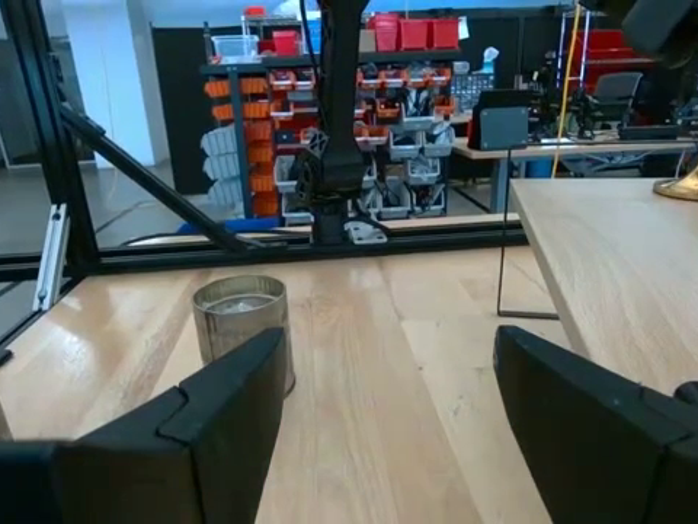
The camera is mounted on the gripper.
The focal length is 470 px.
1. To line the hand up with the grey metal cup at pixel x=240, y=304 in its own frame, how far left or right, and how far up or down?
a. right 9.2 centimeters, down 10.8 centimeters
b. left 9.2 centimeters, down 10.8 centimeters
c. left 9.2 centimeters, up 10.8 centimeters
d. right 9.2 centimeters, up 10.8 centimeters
b. left 9.2 centimeters, down 10.8 centimeters
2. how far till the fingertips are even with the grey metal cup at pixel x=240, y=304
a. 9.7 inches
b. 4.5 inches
a. 9.7 inches
